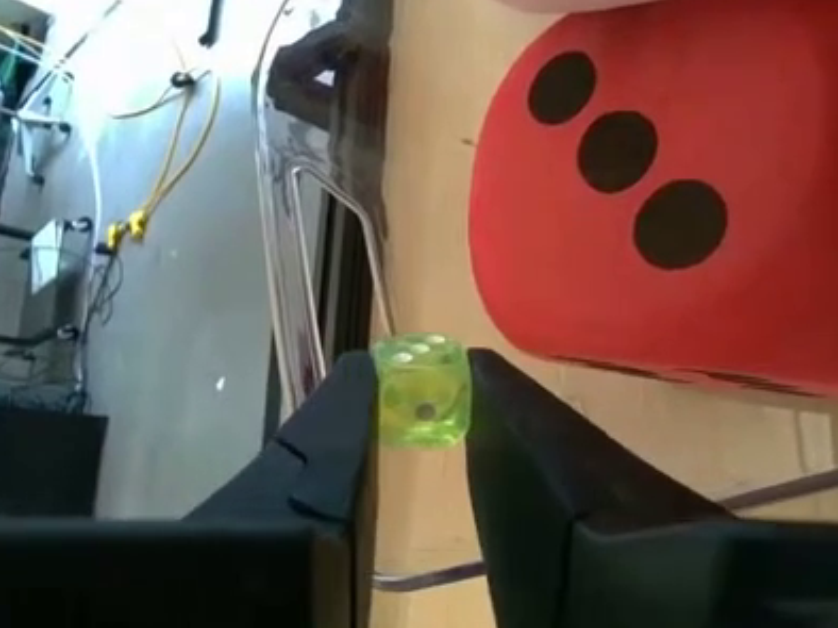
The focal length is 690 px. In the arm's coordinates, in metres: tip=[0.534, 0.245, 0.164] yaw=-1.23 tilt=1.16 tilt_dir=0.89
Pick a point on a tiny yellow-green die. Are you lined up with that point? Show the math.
Tiny yellow-green die: at (422, 390)
Going straight down, the gripper lands at: (763, 503)
Offset right in the image ≈ 0.008 m, ignoring height (the point only appears left of the landing spot because of the viewpoint)
Offset up in the image ≈ -0.006 m, ignoring height (the point only appears above the landing spot because of the viewpoint)
Image right, in the arm's axes = (cos(yaw), sin(yaw)) = (cos(-1.23), sin(-1.23)) = (0.334, -0.942)
Image up, in the arm's axes = (-sin(yaw), cos(yaw)) = (0.942, 0.334)
Move = offset right × image right + offset up × image up = 0.008 × (0.334, -0.942) + (-0.006) × (0.942, 0.334) = (-0.003, -0.010) m
Goal = tip + move = (0.534, 0.245) + (-0.003, -0.010) = (0.531, 0.235) m
Length of the move = √((-0.003)² + (-0.010)²) = 0.010 m
Lined up (within 0.02 m)? 0.010 < 0.02, so yes
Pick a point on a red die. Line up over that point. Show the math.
Red die: at (717, 192)
Going straight down, the gripper lands at: (763, 503)
Offset right in the image ≈ 0.041 m, ignoring height (the point only appears left of the landing spot because of the viewpoint)
Offset up in the image ≈ 0.034 m
Image right, in the arm's axes = (cos(yaw), sin(yaw)) = (cos(-1.23), sin(-1.23)) = (0.334, -0.942)
Image up, in the arm's axes = (-sin(yaw), cos(yaw)) = (0.942, 0.334)
Move = offset right × image right + offset up × image up = 0.041 × (0.334, -0.942) + 0.034 × (0.942, 0.334) = (0.046, -0.027) m
Goal = tip + move = (0.534, 0.245) + (0.046, -0.027) = (0.580, 0.218) m
Length of the move = √(0.046² + (-0.027)²) = 0.053 m
Already lined up (within 0.02 m)? 0.053 ≥ 0.02, so no
